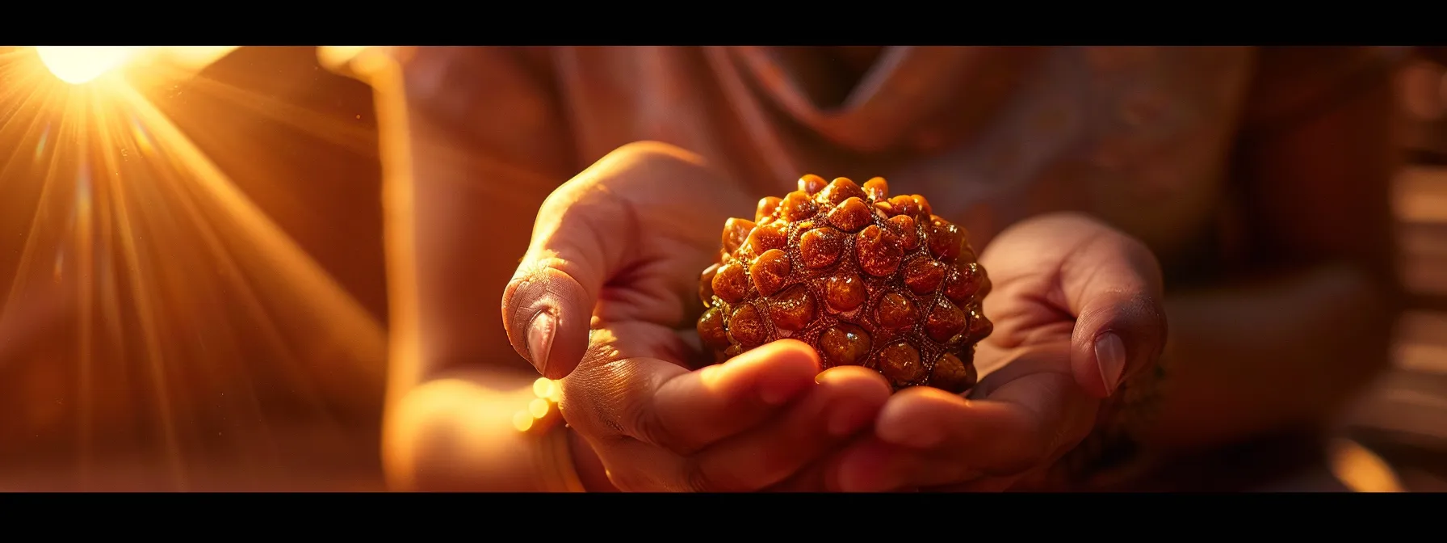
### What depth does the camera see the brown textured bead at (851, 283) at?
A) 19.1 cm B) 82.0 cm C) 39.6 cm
C

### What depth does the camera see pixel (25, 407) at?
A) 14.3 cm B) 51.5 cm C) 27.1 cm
B

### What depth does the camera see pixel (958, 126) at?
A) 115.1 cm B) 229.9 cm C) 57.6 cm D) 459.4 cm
C

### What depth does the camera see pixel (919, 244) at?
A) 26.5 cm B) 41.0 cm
B

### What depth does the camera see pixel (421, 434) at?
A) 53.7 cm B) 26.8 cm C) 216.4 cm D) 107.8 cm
A

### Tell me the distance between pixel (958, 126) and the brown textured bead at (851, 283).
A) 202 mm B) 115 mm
A

